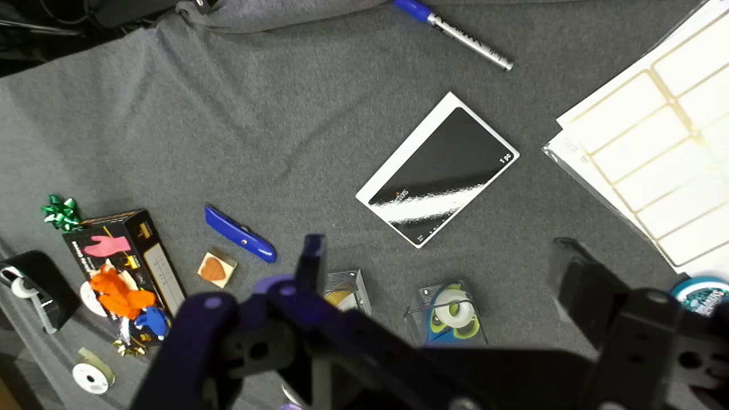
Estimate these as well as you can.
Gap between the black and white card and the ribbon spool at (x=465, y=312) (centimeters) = 7
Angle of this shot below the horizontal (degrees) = 64
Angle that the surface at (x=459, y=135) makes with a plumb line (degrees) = 89
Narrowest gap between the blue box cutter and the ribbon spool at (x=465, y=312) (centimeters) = 27
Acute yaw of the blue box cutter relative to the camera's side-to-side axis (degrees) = 30
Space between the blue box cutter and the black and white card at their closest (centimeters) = 17
